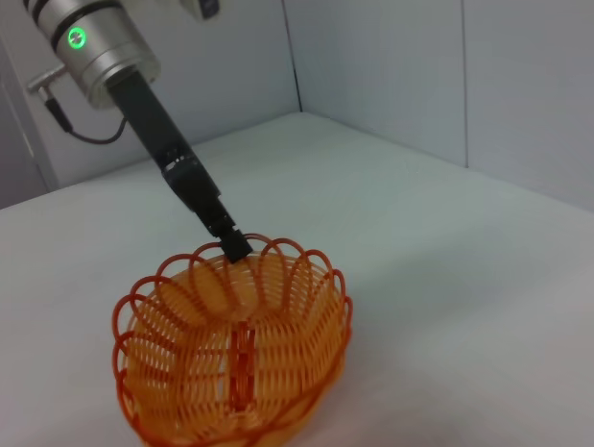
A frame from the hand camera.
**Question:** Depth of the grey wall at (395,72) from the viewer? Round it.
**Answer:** Approximately 71 cm

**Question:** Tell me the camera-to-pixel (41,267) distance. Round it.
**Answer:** Approximately 62 cm

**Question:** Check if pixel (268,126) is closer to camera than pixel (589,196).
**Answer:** No

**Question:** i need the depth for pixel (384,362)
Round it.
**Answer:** Approximately 39 cm

